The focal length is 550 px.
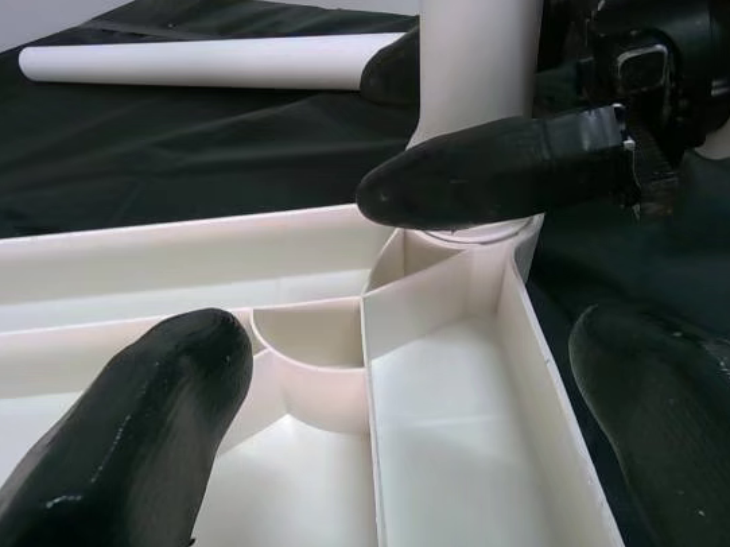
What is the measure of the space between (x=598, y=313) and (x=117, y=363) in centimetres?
7.6

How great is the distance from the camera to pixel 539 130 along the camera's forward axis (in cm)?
13.2

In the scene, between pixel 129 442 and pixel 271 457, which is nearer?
pixel 129 442

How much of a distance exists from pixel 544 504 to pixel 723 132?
112 millimetres

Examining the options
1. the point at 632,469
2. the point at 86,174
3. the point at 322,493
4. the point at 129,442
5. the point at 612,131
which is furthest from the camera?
the point at 86,174

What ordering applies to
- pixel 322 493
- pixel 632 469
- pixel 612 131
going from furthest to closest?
pixel 322 493 → pixel 612 131 → pixel 632 469

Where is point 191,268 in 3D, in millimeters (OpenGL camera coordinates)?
(-73, 2, -232)

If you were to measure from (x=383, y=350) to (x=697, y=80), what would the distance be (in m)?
0.127

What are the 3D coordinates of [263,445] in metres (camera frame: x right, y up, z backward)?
(-0.035, -0.058, -0.185)

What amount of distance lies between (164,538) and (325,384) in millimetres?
111

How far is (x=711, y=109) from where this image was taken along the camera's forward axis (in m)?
0.134

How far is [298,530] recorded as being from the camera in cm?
16.4

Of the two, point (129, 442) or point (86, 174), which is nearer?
point (129, 442)

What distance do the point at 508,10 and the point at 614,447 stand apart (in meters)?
0.118

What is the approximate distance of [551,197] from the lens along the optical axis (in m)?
0.135

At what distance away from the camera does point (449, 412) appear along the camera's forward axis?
0.607 feet

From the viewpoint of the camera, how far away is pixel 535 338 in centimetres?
17.5

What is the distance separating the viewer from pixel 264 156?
34.4cm

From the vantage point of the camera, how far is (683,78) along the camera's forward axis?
0.429ft

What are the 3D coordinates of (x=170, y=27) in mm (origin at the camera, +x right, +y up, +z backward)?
(-197, 249, -561)

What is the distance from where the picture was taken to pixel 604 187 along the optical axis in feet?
0.438

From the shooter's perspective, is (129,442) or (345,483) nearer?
(129,442)

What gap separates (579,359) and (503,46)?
0.100 m
